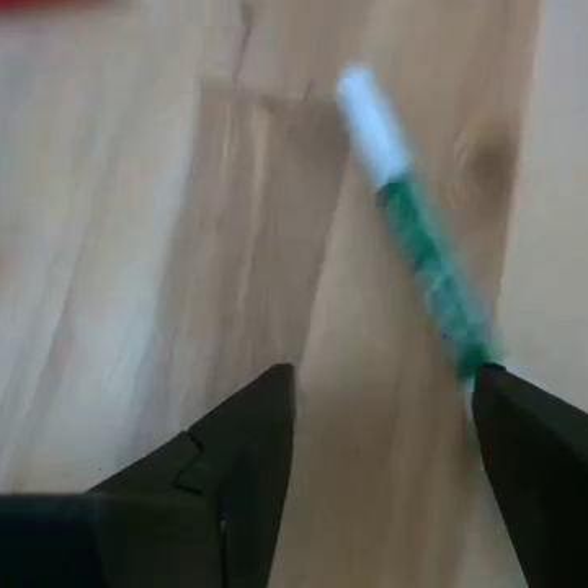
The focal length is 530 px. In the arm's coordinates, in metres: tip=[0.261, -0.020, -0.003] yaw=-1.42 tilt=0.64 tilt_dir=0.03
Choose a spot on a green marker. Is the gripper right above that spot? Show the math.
Green marker: at (451, 301)
Spot straight below the gripper: (380, 396)
Error right in the image: about 0.016 m
Error up in the image: about 0.022 m
Image right, in the arm's axes = (cos(yaw), sin(yaw)) = (cos(-1.42), sin(-1.42)) = (0.150, -0.989)
Image up, in the arm's axes = (-sin(yaw), cos(yaw)) = (0.989, 0.150)
Move = error right * image right + error up * image up = 0.016 * (0.150, -0.989) + 0.022 * (0.989, 0.150) = (0.024, -0.013) m
New position = tip + move = (0.261, -0.020) + (0.024, -0.013) = (0.285, -0.033) m
Distance to move = sqrt(0.024^2 + (-0.013)^2) = 0.027 m
Lined up (within 0.02 m)? 0.027 >= 0.02, so no
